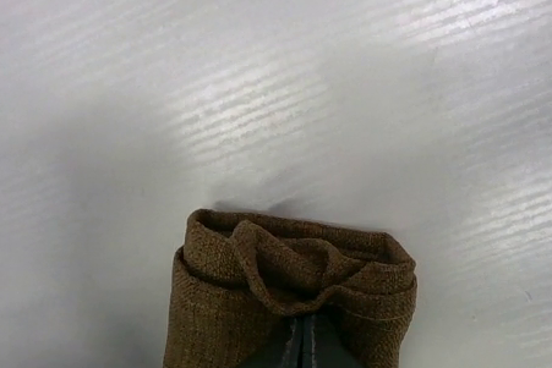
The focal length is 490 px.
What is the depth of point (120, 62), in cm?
14.3
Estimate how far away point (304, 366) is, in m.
0.097
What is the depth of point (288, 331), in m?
0.120
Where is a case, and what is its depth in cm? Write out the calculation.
Pixel: (298, 270)
Endpoints: (170, 300), (409, 324)
Apparent size = sqrt((409 - 170)**2 + (324 - 300)**2) = 240 px
Real size ~ 7.0 cm
Depth = focal length * real size / apparent size = 490 * 7.0 / 240 = 14.3 cm
